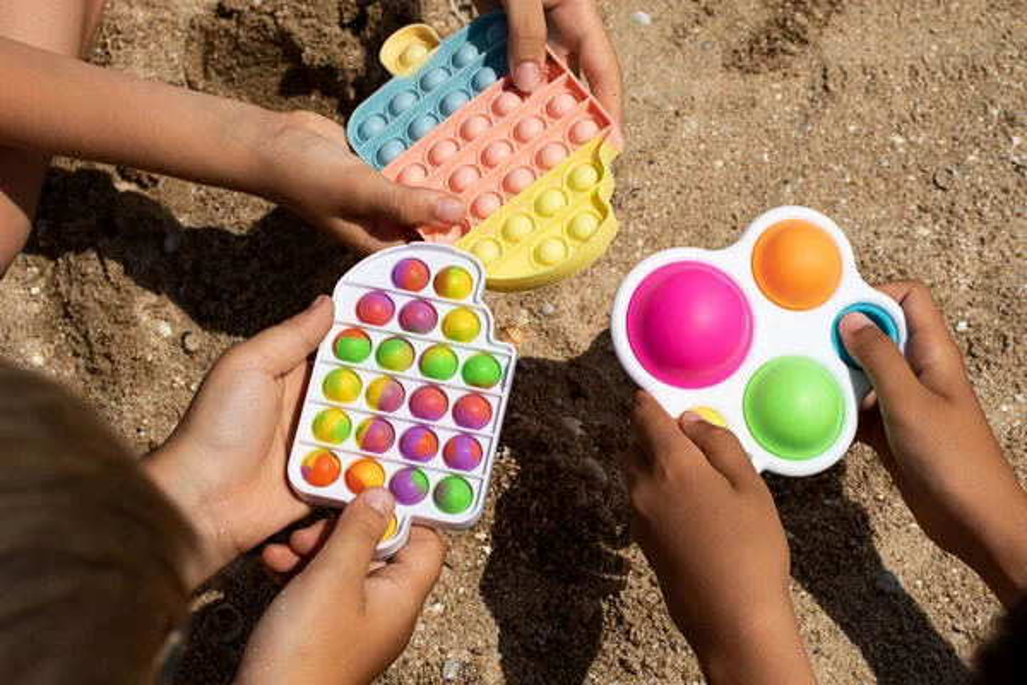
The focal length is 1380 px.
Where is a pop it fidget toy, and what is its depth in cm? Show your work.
Position in the image: (408, 391)
Endpoints: (384, 555), (425, 244)
Apparent size = sqrt((425 - 384)^2 + (555 - 244)^2) = 314 px
Actual size: about 14.8 cm
Distance = focal length * actual size / apparent size = 1380 * 14.8 / 314 = 65.0 cm
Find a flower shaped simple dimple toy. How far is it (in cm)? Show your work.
Position in the image: (755, 338)
Endpoints: (625, 279), (868, 386)
Apparent size = sqrt((868 - 625)^2 + (386 - 279)^2) = 266 px
Actual size: about 12.5 cm
Distance = focal length * actual size / apparent size = 1380 * 12.5 / 266 = 64.8 cm
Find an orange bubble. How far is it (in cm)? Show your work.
Position in the image: (796, 264)
Endpoints: (767, 230), (825, 300)
Apparent size = sqrt((825 - 767)^2 + (300 - 230)^2) = 91 px
Actual size: about 4.3 cm
Distance = focal length * actual size / apparent size = 1380 * 4.3 / 91 = 65.2 cm
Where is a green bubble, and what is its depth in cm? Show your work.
Position in the image: (795, 408)
Endpoints: (765, 363), (822, 452)
Apparent size = sqrt((822 - 765)^2 + (452 - 363)^2) = 106 px
Actual size: about 4.9 cm
Distance = focal length * actual size / apparent size = 1380 * 4.9 / 106 = 63.8 cm
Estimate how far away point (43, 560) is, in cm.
45.9
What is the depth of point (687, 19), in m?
0.82
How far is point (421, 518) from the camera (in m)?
0.64
